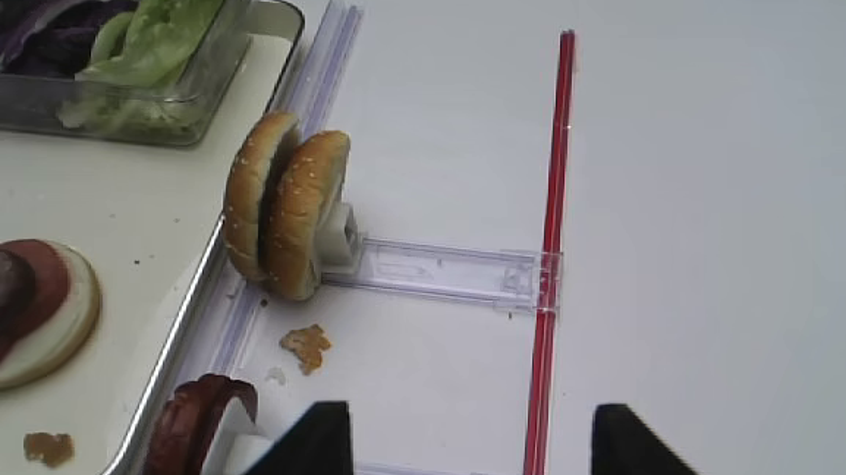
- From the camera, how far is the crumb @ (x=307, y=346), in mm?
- Its depth is about 376 mm.
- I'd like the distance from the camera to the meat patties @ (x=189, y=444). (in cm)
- 28.5 cm or so.
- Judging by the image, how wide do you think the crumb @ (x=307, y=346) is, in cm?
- I'd say 2.0 cm.
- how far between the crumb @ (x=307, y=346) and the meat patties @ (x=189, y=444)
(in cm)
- Close to 9.9 cm.
